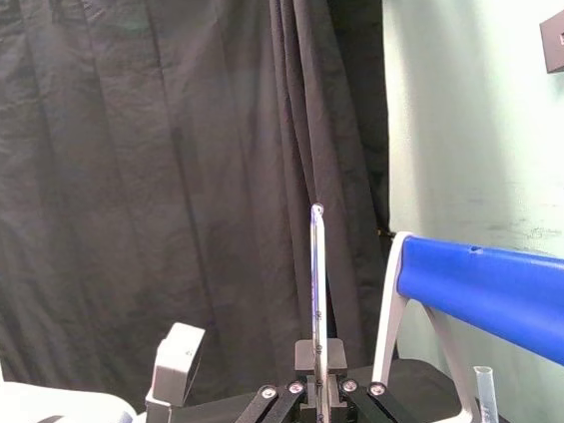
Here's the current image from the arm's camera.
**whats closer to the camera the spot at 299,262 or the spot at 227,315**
The spot at 299,262 is in front.

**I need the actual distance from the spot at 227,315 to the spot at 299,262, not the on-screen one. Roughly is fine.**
Close to 32 centimetres.

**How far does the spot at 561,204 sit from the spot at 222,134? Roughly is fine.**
Best guess: 86 centimetres.

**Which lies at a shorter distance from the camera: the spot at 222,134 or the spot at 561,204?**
It looks like the spot at 561,204 is nearer.

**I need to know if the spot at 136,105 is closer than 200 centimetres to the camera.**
Yes

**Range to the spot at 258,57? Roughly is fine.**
Roughly 115 centimetres from the viewpoint.

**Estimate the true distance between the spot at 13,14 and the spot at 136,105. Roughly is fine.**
Close to 47 centimetres.

